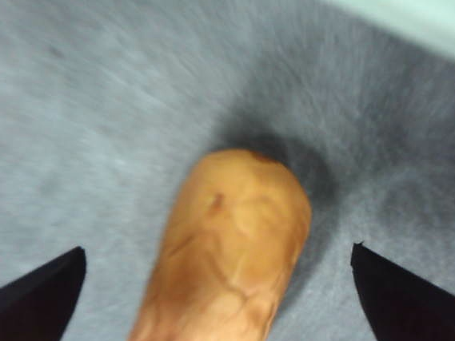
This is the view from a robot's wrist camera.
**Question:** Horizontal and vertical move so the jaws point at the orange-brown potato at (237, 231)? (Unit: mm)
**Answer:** Right: 5 mm / up: 14 mm.

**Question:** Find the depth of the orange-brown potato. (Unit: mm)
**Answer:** 112 mm.

